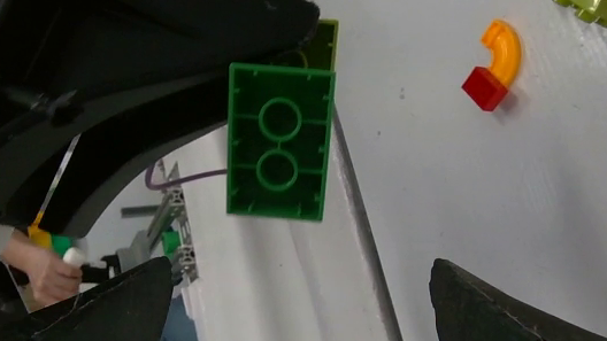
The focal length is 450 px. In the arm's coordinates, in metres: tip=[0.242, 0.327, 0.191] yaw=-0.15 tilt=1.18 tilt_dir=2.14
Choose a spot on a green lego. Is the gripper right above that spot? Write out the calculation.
Green lego: pixel (279, 107)
Spot straight below the gripper: (588, 227)
Gap right in the image ≈ -0.003 m
Gap up in the image ≈ 0.051 m
Image right, in the arm's axes = (cos(yaw), sin(yaw)) = (cos(-0.15), sin(-0.15)) = (0.989, -0.149)
Image up, in the arm's axes = (-sin(yaw), cos(yaw)) = (0.149, 0.989)
Move = gap right × image right + gap up × image up = -0.003 × (0.989, -0.149) + 0.051 × (0.149, 0.989) = (0.005, 0.051) m
Target = tip + move = (0.242, 0.327) + (0.005, 0.051) = (0.247, 0.378) m
Distance to move = √(0.005² + 0.051²) = 0.051 m
Lined up (within 0.02 m)? 0.051 ≥ 0.02, so no
